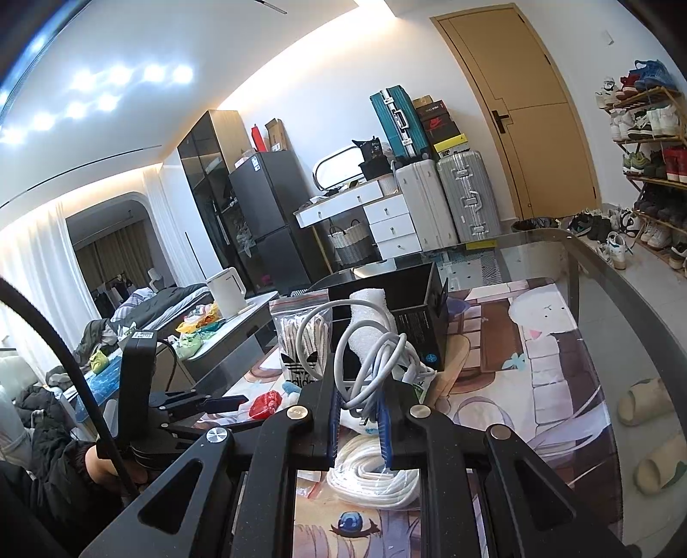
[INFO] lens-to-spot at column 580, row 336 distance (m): 0.19
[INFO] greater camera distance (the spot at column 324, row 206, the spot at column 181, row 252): spot at column 181, row 252
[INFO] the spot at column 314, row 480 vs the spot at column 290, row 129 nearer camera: spot at column 314, row 480
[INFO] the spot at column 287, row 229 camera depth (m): 2.34
